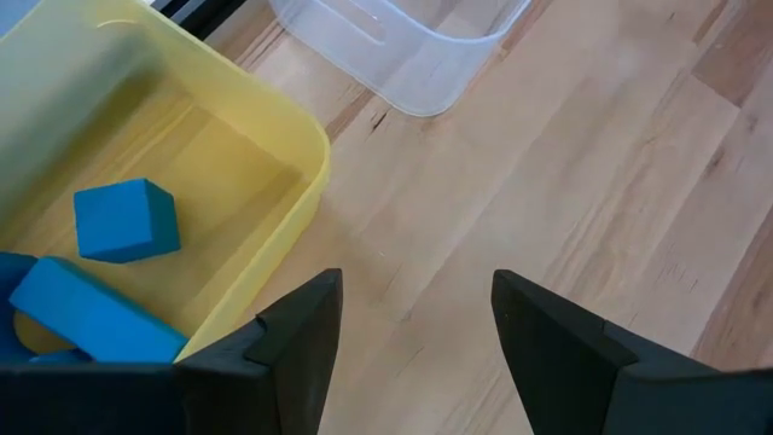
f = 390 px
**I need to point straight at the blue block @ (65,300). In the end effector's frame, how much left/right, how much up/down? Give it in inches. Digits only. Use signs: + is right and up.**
-6.0, -1.4

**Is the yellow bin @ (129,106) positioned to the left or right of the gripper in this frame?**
left

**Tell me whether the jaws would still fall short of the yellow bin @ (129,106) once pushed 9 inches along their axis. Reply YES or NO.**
NO

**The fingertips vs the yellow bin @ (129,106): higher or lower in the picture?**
lower

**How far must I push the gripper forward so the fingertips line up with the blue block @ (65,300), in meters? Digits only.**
0.050

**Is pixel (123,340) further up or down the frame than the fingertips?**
down

